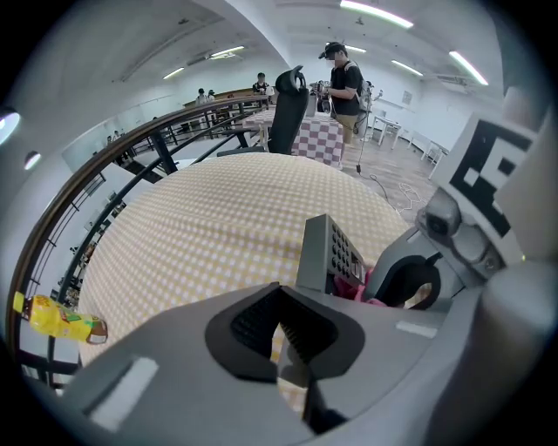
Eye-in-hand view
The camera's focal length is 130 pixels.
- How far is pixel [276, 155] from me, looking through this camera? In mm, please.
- Roughly 512 mm.
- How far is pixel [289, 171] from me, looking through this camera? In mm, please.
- Roughly 430 mm.
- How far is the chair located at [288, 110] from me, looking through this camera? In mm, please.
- Roughly 693 mm.
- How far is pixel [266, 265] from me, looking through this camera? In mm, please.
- Roughly 227 mm.
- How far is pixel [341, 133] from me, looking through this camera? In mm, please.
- Roughly 1099 mm.
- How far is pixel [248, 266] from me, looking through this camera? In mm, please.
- Roughly 225 mm.
